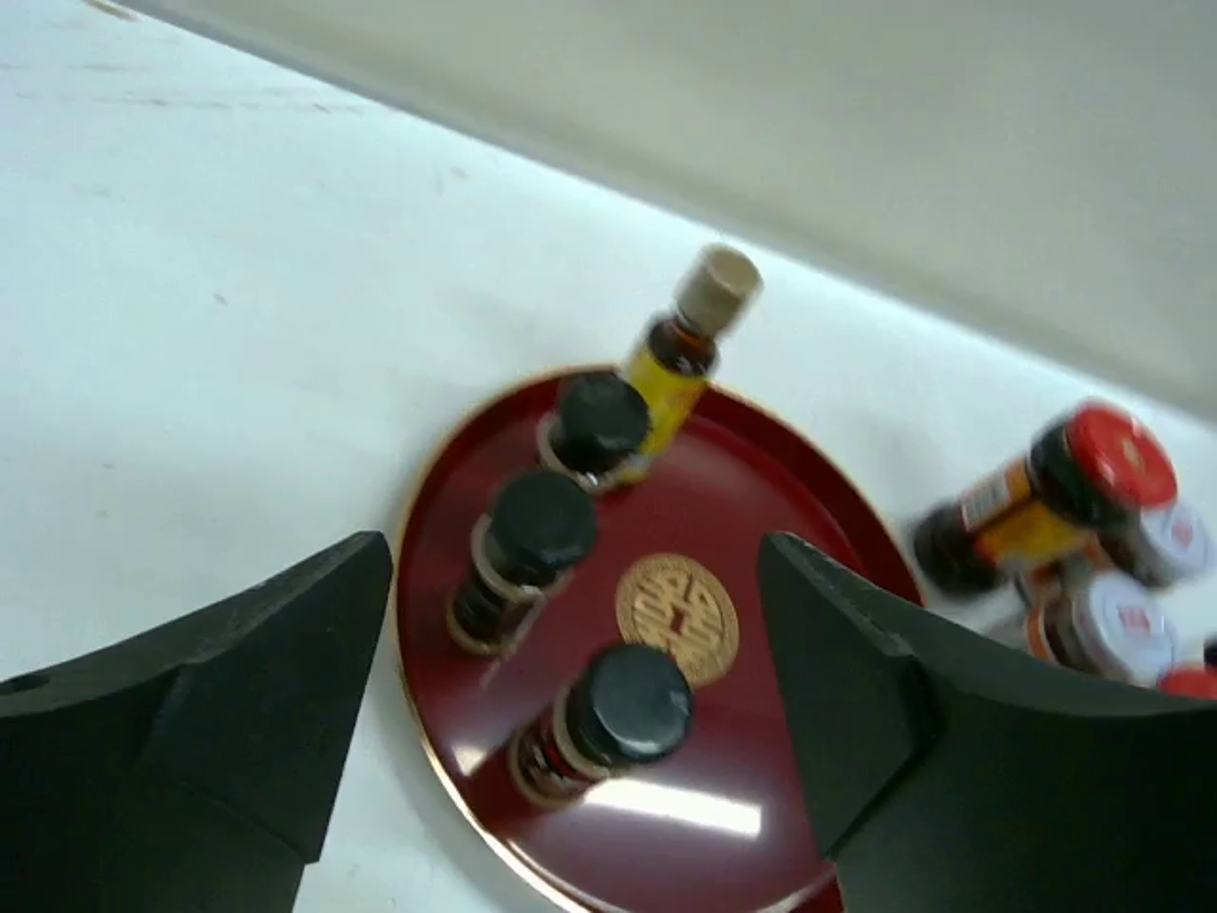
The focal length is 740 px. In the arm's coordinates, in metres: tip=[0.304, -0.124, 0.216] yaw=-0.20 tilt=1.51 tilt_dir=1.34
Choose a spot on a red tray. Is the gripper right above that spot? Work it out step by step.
Red tray: pixel (708, 832)
Going straight down, the gripper lands at: (402, 777)
Error right in the picture ≈ 0.138 m
Error up in the picture ≈ -0.014 m
Picture right, in the arm's axes = (cos(yaw), sin(yaw)) = (cos(-0.20), sin(-0.20)) = (0.980, -0.199)
Picture up, in the arm's axes = (-sin(yaw), cos(yaw)) = (0.199, 0.980)
Move = error right × picture right + error up × picture up = 0.138 × (0.980, -0.199) + (-0.014) × (0.199, 0.980) = (0.132, -0.041) m
Target = tip + move = (0.304, -0.124) + (0.132, -0.041) = (0.436, -0.165) m
Distance to move = √(0.132² + (-0.041)²) = 0.138 m
Lined up (within 0.02 m)? 0.138 ≥ 0.02, so no
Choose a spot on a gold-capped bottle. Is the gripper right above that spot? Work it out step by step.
Gold-capped bottle: pixel (670, 366)
Going straight down, the gripper lands at: (402, 777)
Error right in the picture ≈ 0.080 m
Error up in the picture ≈ 0.160 m
Picture right, in the arm's axes = (cos(yaw), sin(yaw)) = (cos(-0.20), sin(-0.20)) = (0.980, -0.199)
Picture up, in the arm's axes = (-sin(yaw), cos(yaw)) = (0.199, 0.980)
Move = error right × picture right + error up × picture up = 0.080 × (0.980, -0.199) + 0.160 × (0.199, 0.980) = (0.110, 0.141) m
Target = tip + move = (0.304, -0.124) + (0.110, 0.141) = (0.414, 0.017) m
Distance to move = √(0.110² + 0.141²) = 0.179 m
Lined up (within 0.02 m)? 0.179 ≥ 0.02, so no
